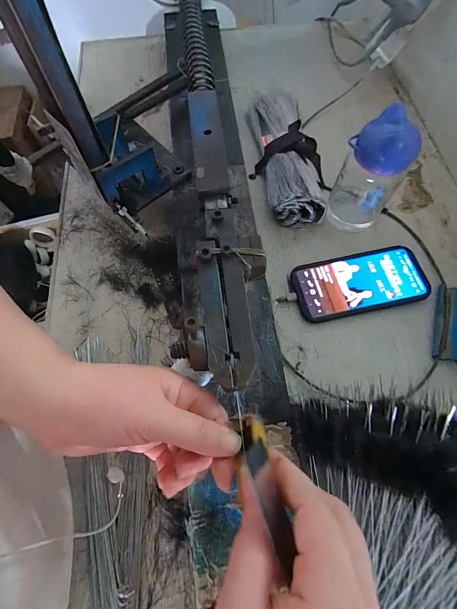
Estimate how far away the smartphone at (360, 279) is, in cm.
37.3
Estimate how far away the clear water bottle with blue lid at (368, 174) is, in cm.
34.9
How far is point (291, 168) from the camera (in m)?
0.407
